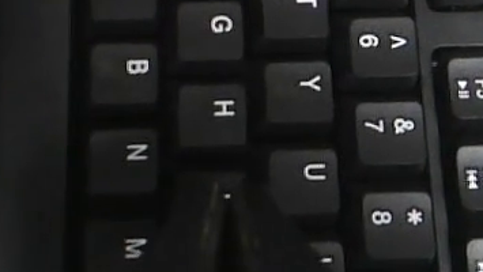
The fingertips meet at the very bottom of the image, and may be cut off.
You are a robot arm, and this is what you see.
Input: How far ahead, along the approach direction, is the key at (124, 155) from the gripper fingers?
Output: 3cm.
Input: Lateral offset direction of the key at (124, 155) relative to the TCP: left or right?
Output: Left.
